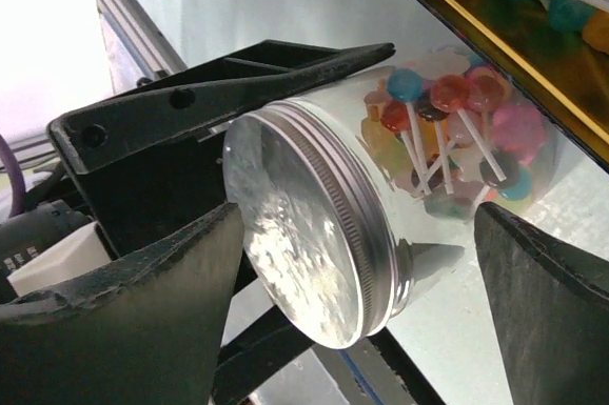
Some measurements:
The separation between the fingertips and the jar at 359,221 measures 3 centimeters.
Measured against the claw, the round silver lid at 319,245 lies left.
